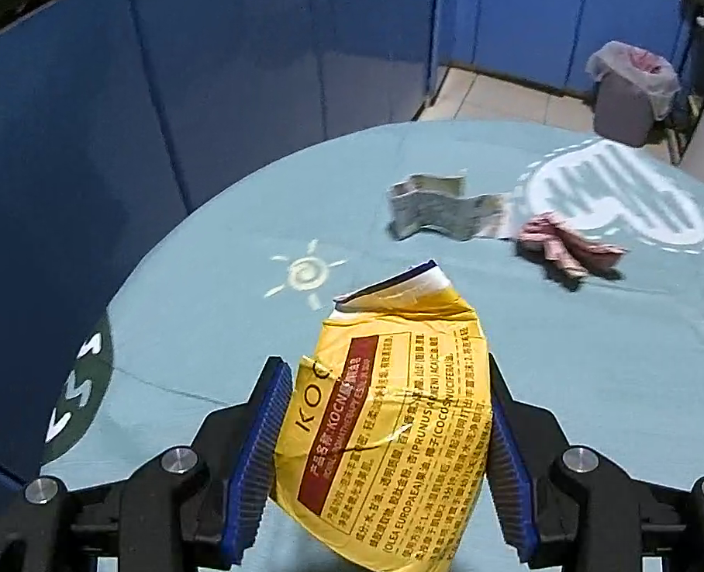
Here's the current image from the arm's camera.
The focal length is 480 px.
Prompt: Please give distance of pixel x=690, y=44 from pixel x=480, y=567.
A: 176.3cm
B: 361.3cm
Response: A

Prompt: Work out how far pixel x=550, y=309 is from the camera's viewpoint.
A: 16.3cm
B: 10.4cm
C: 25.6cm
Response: C

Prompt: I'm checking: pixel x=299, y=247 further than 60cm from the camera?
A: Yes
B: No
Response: B

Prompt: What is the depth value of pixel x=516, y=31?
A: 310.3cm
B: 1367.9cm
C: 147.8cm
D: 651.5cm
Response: C

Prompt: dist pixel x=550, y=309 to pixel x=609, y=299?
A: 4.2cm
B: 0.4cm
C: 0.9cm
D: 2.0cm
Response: A

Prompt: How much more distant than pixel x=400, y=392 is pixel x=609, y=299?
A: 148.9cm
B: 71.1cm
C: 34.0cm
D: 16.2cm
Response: D

